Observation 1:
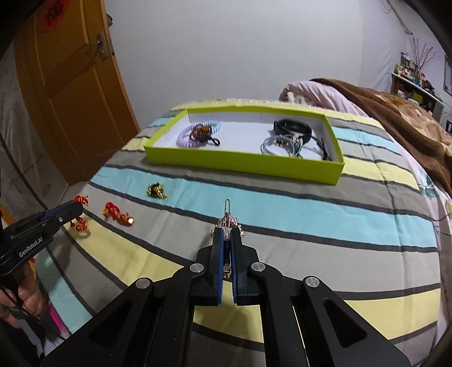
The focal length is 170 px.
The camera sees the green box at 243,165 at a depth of 0.208 m.
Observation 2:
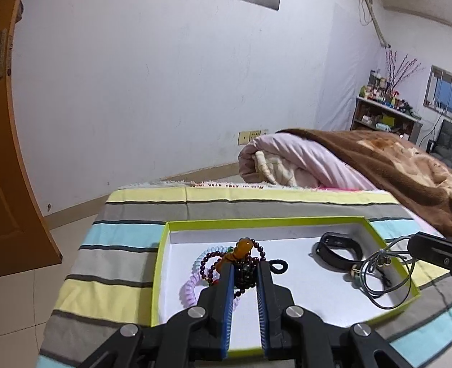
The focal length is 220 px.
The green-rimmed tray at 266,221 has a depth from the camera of 0.266 m.
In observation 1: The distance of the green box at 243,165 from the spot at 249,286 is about 0.157 m.
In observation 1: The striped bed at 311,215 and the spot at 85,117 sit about 1.297 m from each other.
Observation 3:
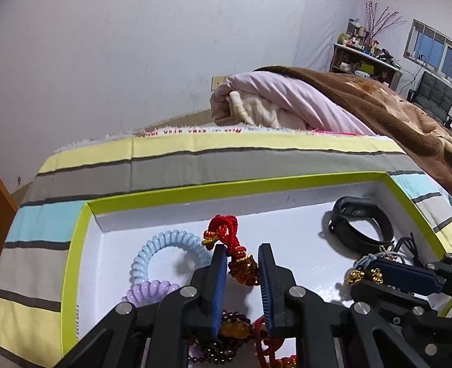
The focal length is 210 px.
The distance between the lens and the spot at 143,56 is 0.857 m.
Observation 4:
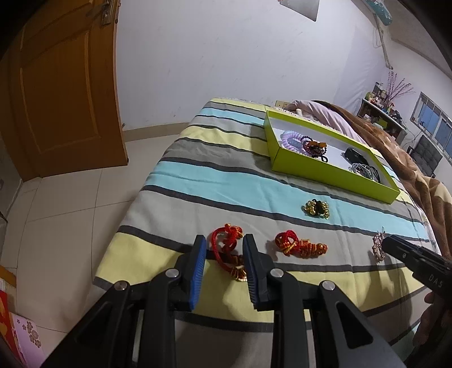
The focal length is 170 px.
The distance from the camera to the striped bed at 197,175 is 0.184 m.
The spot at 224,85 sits 1.075 m from the camera.
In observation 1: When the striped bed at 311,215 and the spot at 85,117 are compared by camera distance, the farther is the spot at 85,117.
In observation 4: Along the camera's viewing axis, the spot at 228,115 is 0.316 m out.
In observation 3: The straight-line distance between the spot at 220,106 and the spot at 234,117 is 0.079 m.
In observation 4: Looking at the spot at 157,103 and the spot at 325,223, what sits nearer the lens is the spot at 325,223.
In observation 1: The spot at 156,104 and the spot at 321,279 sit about 1.404 m from each other.
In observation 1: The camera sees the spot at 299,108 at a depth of 0.341 m.
